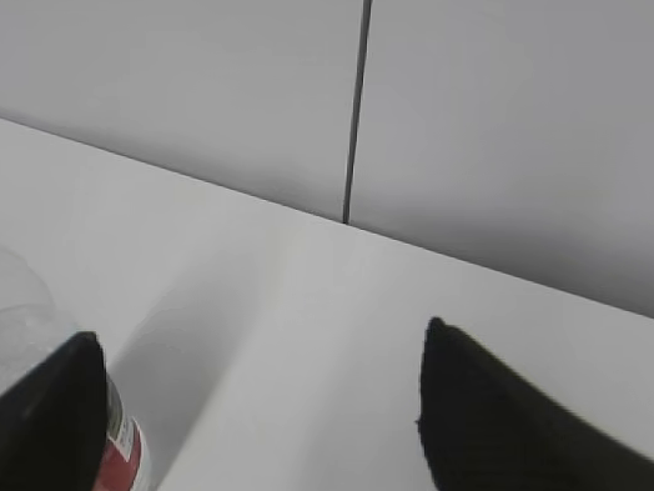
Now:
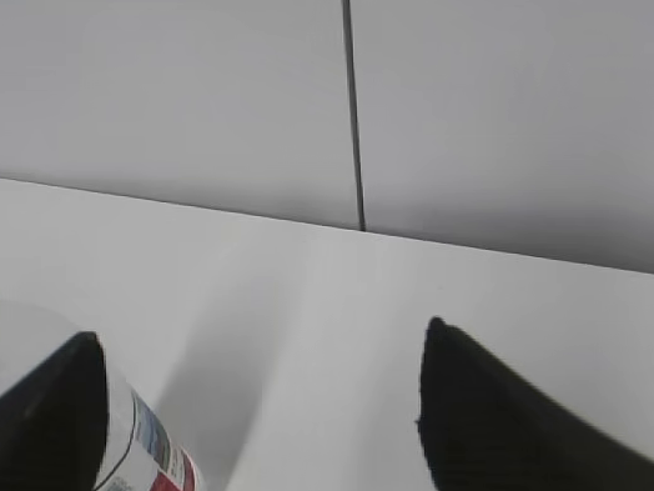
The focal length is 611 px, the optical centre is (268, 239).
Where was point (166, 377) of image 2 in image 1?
[124, 343]
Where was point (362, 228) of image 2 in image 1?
[345, 221]
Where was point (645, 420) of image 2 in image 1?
hidden
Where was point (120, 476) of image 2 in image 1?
hidden
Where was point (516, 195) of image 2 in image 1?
[505, 211]
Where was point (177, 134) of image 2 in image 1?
[172, 94]
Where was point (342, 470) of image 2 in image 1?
[293, 462]
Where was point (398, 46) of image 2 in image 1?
[417, 39]
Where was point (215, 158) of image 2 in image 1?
[207, 125]
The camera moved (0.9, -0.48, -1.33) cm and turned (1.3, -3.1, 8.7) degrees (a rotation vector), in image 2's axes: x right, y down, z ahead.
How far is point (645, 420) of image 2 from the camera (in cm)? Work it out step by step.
In image 1: hidden, so can't triangulate
Depth by eye ≈ 32.9 cm
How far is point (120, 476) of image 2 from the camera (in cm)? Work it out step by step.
In image 1: hidden, so can't triangulate
Depth by eye ≈ 23.9 cm
